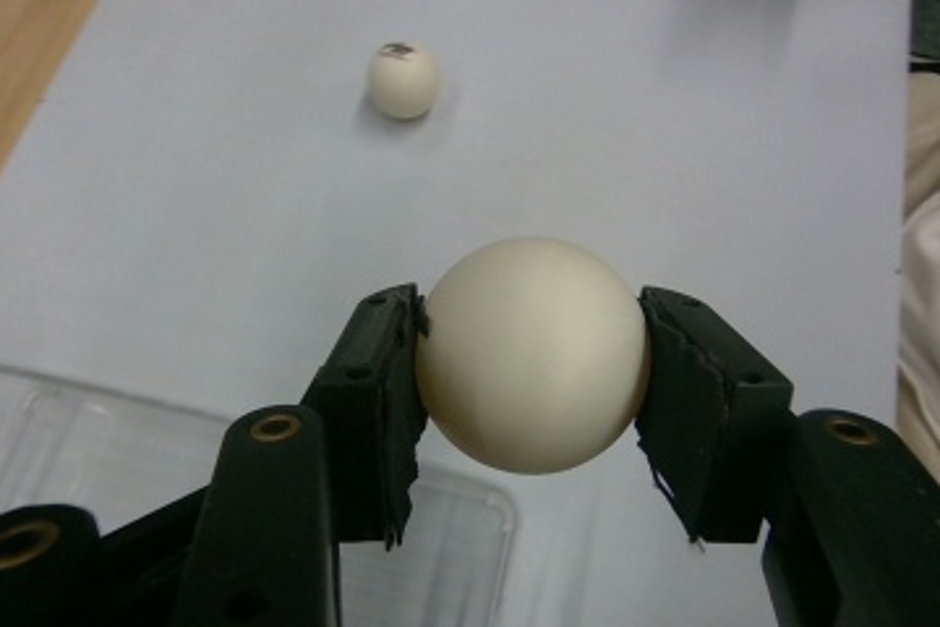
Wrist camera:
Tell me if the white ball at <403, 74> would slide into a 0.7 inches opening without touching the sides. no
